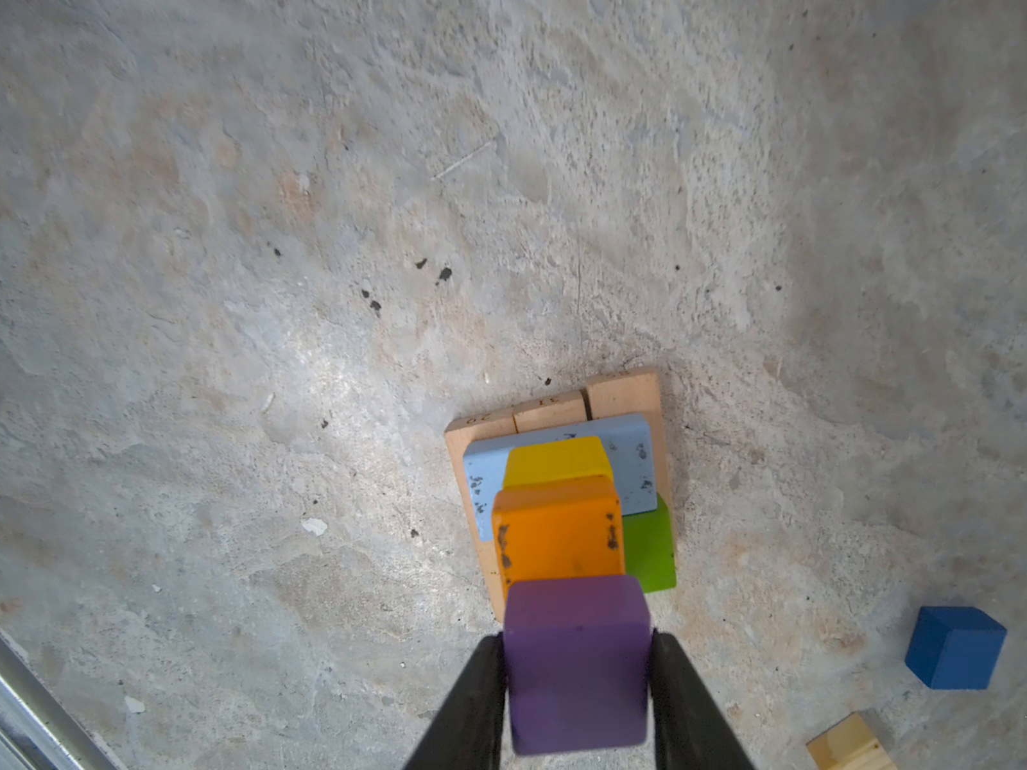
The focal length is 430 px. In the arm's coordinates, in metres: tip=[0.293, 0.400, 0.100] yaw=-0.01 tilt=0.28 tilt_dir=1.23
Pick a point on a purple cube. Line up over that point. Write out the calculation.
Purple cube: pixel (579, 632)
Spot straight below the gripper: (570, 663)
Error right in the picture ≈ 0.001 m
Error up in the picture ≈ 0.013 m
Picture right, in the arm's axes = (cos(yaw), sin(yaw)) = (cos(-0.01), sin(-0.01)) = (1.000, -0.010)
Picture up, in the arm's axes = (-sin(yaw), cos(yaw)) = (0.010, 1.000)
Move = error right × picture right + error up × picture up = 0.001 × (1.000, -0.010) + 0.013 × (0.010, 1.000) = (0.001, 0.013) m
Goal = tip + move = (0.293, 0.400) + (0.001, 0.013) = (0.294, 0.413) m
Length of the move = √(0.001² + 0.013²) = 0.013 m
Already lined up (within 0.02 m)? 0.013 < 0.02, so yes
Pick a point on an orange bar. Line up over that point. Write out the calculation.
Orange bar: pixel (557, 522)
Spot straight below the gripper: (570, 663)
Error right in the picture ≈ -0.002 m
Error up in the picture ≈ 0.028 m
Picture right, in the arm's axes = (cos(yaw), sin(yaw)) = (cos(-0.01), sin(-0.01)) = (1.000, -0.010)
Picture up, in the arm's axes = (-sin(yaw), cos(yaw)) = (0.010, 1.000)
Move = error right × picture right + error up × picture up = -0.002 × (1.000, -0.010) + 0.028 × (0.010, 1.000) = (-0.002, 0.028) m
Goal = tip + move = (0.293, 0.400) + (-0.002, 0.028) = (0.291, 0.428) m
Length of the move = √((-0.002)² + 0.028²) = 0.028 m
Already lined up (within 0.02 m)? 0.028 ≥ 0.02, so no
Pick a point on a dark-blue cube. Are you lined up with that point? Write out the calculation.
Dark-blue cube: pixel (959, 637)
Spot straight below the gripper: (570, 663)
Error right in the picture ≈ 0.178 m
Error up in the picture ≈ -0.058 m (measured in the arm's xy plane; from this camera angle, the point appears above the landing spot)
Picture right, in the arm's axes = (cos(yaw), sin(yaw)) = (cos(-0.01), sin(-0.01)) = (1.000, -0.010)
Picture up, in the arm's axes = (-sin(yaw), cos(yaw)) = (0.010, 1.000)
Move = error right × picture right + error up × picture up = 0.178 × (1.000, -0.010) + (-0.058) × (0.010, 1.000) = (0.177, -0.060) m
Goal = tip + move = (0.293, 0.400) + (0.177, -0.060) = (0.470, 0.340) m
Length of the move = √(0.177² + (-0.060)²) = 0.187 m
Lined up (within 0.02 m)? 0.187 ≥ 0.02, so no
